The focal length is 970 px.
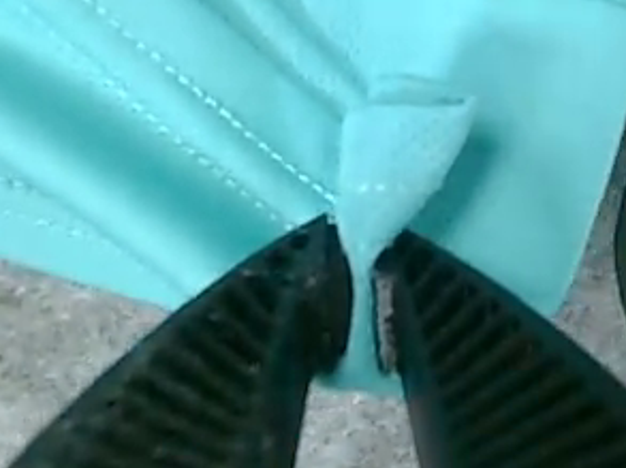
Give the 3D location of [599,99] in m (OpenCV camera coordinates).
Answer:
(0.045, -0.021, 0.150)

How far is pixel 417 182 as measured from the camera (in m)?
0.13

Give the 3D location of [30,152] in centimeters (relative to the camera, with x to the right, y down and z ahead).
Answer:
(-4.3, -1.3, 15.6)

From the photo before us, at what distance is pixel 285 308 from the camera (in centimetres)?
11.4

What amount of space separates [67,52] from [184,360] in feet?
0.23

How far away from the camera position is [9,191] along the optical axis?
0.557 ft

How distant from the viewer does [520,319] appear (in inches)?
4.35

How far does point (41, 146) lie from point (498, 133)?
7.2 centimetres

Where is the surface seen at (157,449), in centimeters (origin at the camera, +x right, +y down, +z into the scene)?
(-1.4, 2.0, 9.5)

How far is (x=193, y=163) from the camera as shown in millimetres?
159

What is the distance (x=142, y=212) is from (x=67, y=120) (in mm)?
18

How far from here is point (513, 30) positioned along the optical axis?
5.86 inches

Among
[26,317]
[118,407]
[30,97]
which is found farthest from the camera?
[26,317]

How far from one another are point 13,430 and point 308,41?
9.9 centimetres

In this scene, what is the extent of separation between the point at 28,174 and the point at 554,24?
0.09 metres

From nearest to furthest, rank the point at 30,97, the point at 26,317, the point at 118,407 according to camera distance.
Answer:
the point at 118,407 → the point at 30,97 → the point at 26,317

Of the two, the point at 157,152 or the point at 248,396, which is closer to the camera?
the point at 248,396

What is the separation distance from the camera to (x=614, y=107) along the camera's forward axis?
15.0 cm

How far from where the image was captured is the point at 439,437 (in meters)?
0.10

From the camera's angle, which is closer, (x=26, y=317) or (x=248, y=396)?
(x=248, y=396)

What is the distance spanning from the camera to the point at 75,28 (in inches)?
6.00

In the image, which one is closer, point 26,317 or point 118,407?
point 118,407

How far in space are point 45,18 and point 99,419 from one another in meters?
0.08
